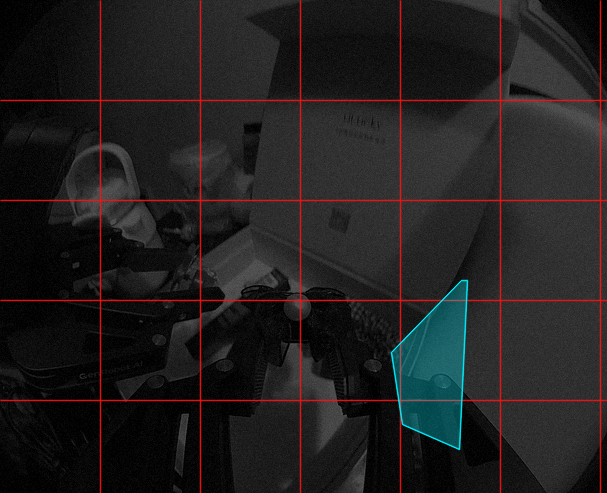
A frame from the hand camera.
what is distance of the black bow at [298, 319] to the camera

about 3.7 inches

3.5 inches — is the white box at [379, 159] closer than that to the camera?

no

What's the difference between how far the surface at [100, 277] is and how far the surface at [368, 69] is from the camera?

about 2.0 inches

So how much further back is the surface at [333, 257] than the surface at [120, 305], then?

about 5.2 inches

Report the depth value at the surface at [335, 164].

about 7.5 inches

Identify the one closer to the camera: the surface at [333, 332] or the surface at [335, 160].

the surface at [333, 332]

